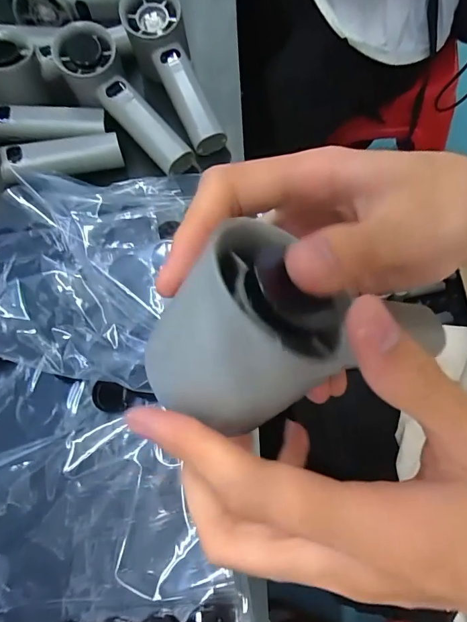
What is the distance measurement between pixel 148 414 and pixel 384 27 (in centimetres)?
72.3

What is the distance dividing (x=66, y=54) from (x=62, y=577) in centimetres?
44.6

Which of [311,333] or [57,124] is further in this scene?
[57,124]

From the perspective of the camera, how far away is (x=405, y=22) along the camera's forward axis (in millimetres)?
607

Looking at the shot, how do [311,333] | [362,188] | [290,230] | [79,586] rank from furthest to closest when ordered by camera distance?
1. [79,586]
2. [290,230]
3. [362,188]
4. [311,333]

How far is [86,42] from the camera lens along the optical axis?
41.0 centimetres

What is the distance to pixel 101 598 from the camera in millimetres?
253

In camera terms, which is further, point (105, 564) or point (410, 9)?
point (410, 9)

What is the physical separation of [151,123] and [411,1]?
46.5 centimetres

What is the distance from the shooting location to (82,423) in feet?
1.01

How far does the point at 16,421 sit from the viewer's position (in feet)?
1.06

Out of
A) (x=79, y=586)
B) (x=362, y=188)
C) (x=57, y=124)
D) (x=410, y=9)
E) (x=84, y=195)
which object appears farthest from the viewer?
(x=410, y=9)

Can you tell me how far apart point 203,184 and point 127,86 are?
319 millimetres

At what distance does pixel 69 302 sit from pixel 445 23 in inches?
28.51

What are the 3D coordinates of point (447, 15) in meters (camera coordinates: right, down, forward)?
(0.346, -0.457, 0.644)

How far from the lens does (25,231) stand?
1.288 feet

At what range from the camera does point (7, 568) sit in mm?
275

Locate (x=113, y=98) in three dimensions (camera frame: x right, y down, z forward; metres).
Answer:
(-0.107, -0.192, 0.410)

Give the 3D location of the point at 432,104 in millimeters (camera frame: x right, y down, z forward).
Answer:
(398, -393, 777)

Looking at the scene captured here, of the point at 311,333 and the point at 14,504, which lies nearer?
the point at 311,333

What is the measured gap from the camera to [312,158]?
151mm

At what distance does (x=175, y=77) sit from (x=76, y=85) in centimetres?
9.2

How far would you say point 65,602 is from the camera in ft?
0.84
